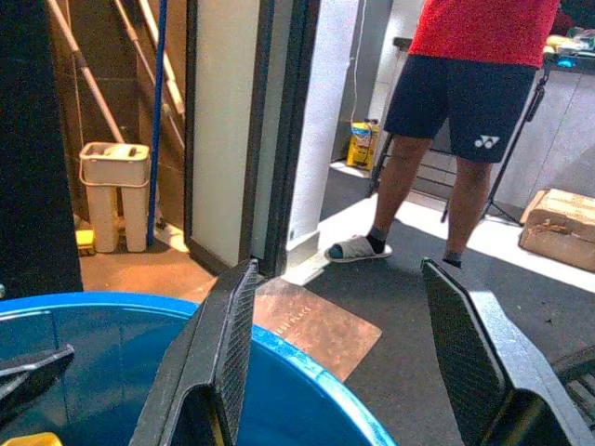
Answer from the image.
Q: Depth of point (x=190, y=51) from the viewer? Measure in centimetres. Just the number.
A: 100.5
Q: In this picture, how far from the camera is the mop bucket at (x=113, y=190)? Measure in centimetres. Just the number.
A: 117.6
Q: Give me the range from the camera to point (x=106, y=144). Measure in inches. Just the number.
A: 47.7
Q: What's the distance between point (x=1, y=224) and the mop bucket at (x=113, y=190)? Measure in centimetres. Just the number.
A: 94.0
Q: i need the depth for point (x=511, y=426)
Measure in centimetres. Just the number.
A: 6.8
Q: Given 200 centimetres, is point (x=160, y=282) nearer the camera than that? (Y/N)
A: Y.
